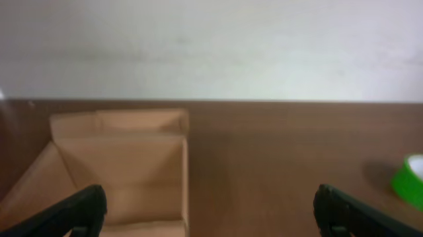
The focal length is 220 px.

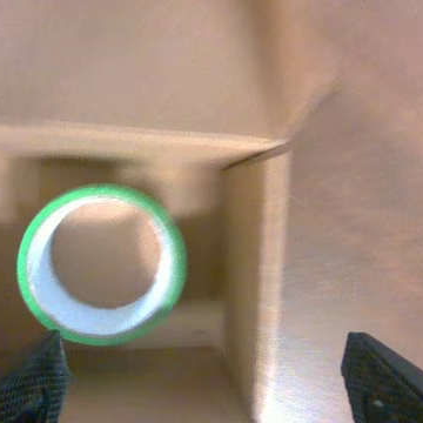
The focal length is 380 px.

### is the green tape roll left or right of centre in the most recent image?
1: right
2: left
2

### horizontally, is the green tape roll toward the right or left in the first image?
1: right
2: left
1

